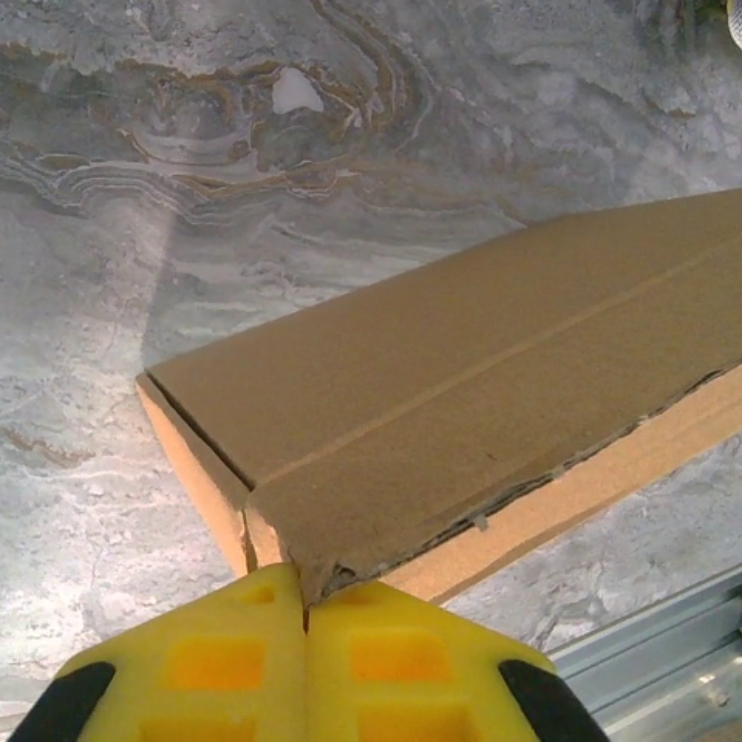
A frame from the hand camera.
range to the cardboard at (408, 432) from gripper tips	4 cm.
